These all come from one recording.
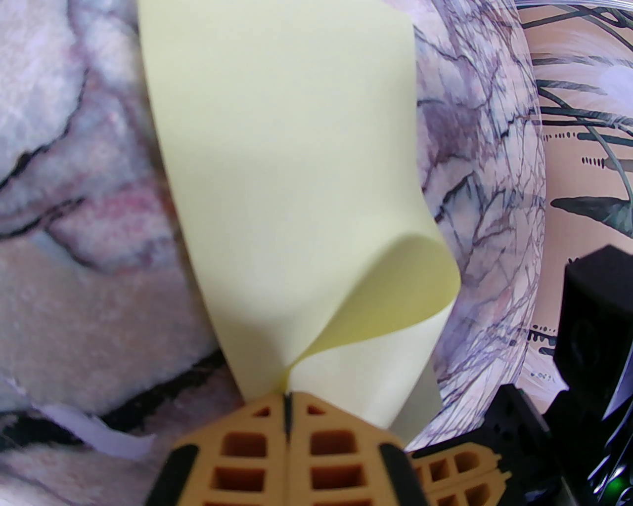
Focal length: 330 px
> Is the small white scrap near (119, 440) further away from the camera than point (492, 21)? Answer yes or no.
No.
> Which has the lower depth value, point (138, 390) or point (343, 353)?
Should be point (138, 390).
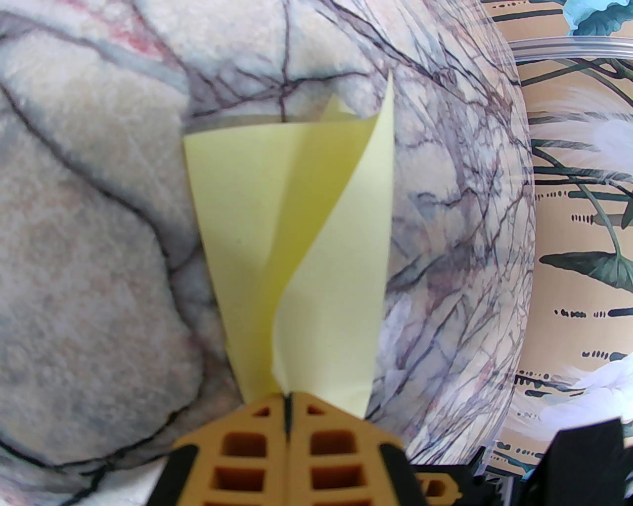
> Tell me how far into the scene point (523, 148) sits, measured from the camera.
It's about 38.2 cm away.
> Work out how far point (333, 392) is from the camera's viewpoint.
Around 10.2 cm.
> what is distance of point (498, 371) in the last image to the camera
About 34.6 cm from the camera.
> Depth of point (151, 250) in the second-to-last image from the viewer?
The camera is 6.6 cm from point (151, 250) in the second-to-last image.
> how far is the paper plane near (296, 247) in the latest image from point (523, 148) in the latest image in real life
~48.0 cm
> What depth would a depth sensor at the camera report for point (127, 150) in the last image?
Depth: 7.2 cm.
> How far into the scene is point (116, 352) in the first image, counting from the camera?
Looks like 6.2 cm.
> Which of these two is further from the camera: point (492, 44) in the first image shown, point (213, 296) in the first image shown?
Point (492, 44) in the first image shown is farther.
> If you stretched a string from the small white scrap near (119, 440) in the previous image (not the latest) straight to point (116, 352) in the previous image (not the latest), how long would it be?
Best guess: 2.6 cm.
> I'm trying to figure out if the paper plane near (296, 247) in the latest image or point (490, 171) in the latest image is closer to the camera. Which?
Looks like the paper plane near (296, 247) in the latest image.
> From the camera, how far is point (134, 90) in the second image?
Depth: 7.0 cm.
